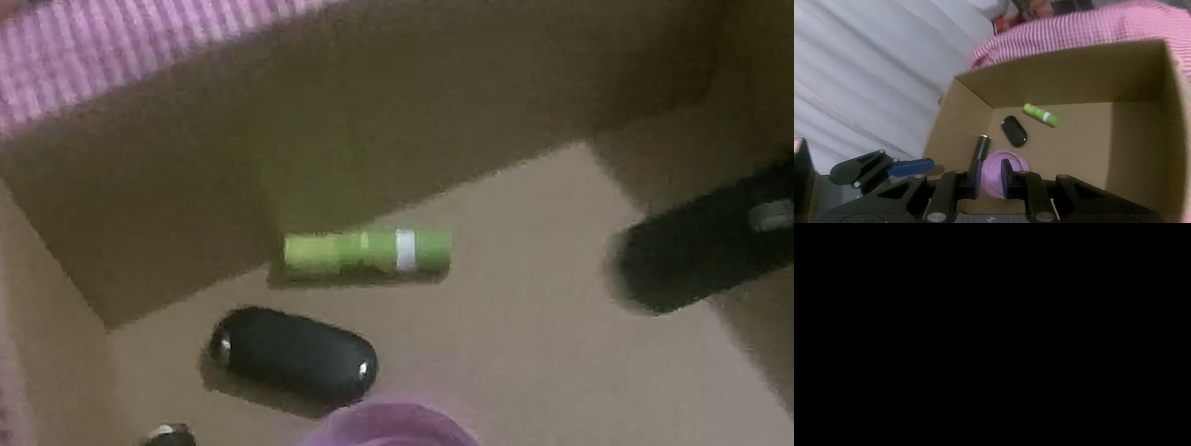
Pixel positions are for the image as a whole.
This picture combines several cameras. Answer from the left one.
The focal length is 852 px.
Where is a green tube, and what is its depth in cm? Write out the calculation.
Pixel: (367, 251)
Edge pixels: (281, 254), (450, 253)
Size in pixels = sqrt((450 - 281)^2 + (254 - 253)^2) = 169 px
True size ≈ 6.6 cm
Depth = focal length * true size / size in pixels = 852 * 6.6 / 169 = 33.3 cm
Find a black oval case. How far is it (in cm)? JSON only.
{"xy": [293, 355], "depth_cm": 30.1}
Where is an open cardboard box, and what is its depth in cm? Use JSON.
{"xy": [382, 96], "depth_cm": 30.3}
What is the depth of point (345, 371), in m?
0.30
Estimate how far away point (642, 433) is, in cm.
29.7
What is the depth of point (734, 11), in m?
0.34
